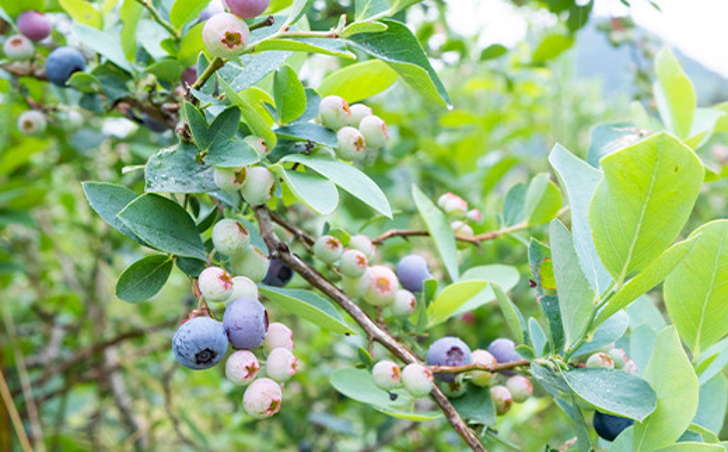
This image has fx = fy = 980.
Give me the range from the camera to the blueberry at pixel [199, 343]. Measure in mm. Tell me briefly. Roughly 262 mm from the viewpoint.
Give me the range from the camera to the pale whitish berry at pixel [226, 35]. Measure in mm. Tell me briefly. Roughly 258 mm from the viewpoint.
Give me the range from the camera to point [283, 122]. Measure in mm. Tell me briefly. Roughly 301 mm from the viewpoint.
